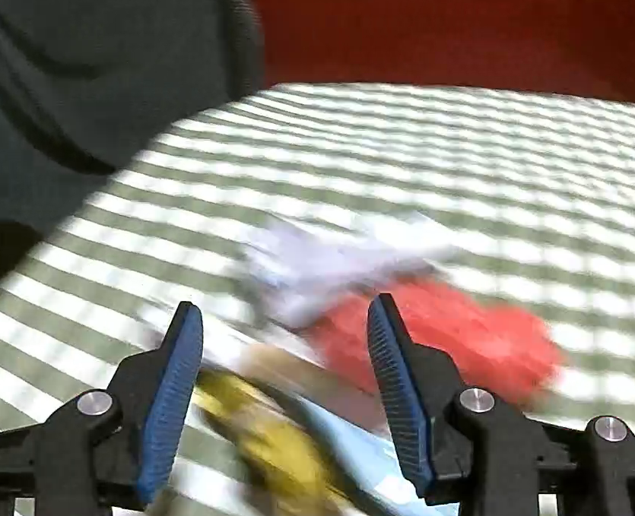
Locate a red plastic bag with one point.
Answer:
(460,345)

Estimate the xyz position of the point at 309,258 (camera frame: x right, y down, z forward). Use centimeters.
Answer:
(-0.3, 0.0, 19.7)

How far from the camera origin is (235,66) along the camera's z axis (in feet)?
3.958

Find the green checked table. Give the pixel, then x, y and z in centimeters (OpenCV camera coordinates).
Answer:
(620, 220), at (21.6, -1.9, 28.0)

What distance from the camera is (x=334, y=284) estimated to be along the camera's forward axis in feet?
0.645

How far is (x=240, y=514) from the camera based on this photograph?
0.515 feet

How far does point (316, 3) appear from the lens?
1115mm

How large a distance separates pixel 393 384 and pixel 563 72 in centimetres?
152.4

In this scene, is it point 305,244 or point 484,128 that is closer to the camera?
point 305,244

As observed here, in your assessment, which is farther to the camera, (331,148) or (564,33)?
(564,33)

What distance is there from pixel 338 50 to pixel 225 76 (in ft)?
1.089

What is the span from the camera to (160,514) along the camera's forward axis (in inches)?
6.05

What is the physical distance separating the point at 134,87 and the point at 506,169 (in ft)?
3.815

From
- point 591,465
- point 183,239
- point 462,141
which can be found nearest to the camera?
point 591,465

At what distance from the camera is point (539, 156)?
1.204 feet

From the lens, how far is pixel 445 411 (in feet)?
0.264

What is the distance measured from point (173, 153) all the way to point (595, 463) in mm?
337

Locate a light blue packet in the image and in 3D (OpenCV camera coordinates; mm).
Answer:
(376, 463), at (22, 76, 158)

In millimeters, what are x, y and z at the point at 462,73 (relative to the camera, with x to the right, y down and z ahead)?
(445, -539, 1269)

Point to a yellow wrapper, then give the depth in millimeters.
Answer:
(270,436), 158 millimeters

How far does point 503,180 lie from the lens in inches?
12.28
